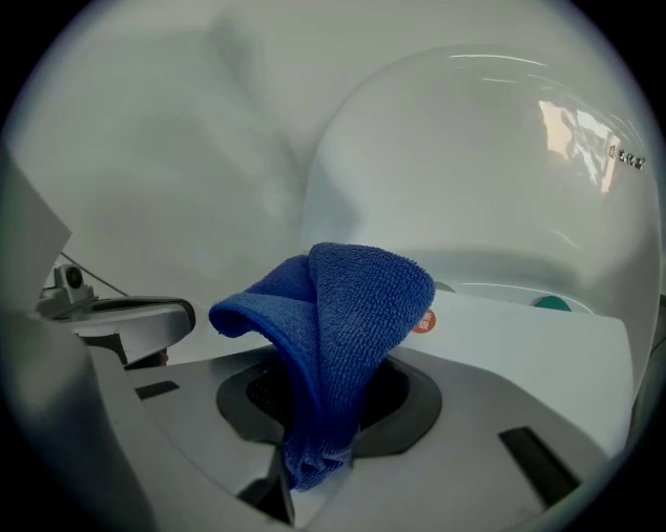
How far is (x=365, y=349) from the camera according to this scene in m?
0.06

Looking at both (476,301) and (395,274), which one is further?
(476,301)

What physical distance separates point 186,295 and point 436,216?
0.55 meters

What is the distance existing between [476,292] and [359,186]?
135mm

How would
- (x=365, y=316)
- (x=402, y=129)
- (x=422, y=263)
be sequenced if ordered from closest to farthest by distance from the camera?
(x=365, y=316)
(x=402, y=129)
(x=422, y=263)

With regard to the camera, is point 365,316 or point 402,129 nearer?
point 365,316

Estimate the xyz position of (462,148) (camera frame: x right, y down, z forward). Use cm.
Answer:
(9.7, -8.8, 8.2)

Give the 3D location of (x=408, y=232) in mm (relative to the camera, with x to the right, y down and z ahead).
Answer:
(69, -31, 136)

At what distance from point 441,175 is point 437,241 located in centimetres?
5.8

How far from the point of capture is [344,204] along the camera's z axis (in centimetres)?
14.0

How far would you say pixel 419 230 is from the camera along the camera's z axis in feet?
0.43

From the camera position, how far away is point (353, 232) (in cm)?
15.0

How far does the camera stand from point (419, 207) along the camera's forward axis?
0.399ft

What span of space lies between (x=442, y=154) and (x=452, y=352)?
14.6 cm

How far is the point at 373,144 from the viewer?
0.351 feet

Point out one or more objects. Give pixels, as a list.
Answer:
- cloth [342, 324]
- lid [478, 154]

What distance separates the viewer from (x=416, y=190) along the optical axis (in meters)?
0.12

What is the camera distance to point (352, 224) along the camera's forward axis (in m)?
0.15
